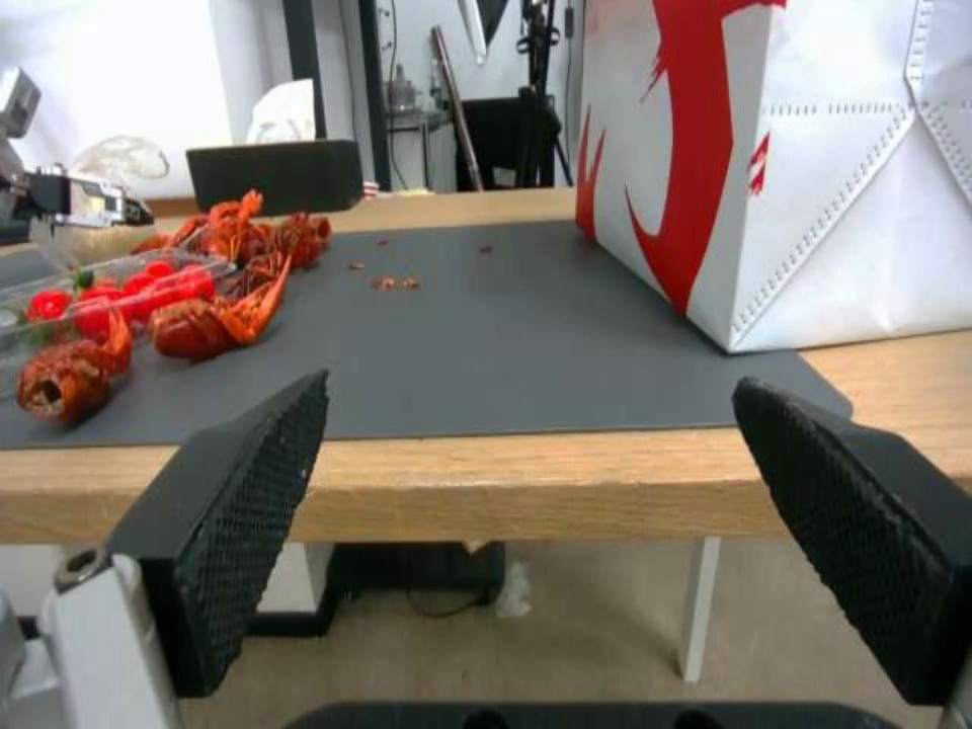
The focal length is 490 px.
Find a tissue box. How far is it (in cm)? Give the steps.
Pixel: (312, 175)
Opposite edges: (193, 184), (361, 173)
Apparent size = √((361 − 193)² + (184 − 173)²) = 168 px
Actual size ≈ 24.7 cm
Distance from the camera = focal length × actual size ÷ apparent size = 490 × 24.7 ÷ 168 = 72.0 cm
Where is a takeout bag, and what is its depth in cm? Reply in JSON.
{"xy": [775, 163], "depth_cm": 25.0}
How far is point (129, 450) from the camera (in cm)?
24.4
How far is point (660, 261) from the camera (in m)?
0.34
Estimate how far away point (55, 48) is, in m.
0.79
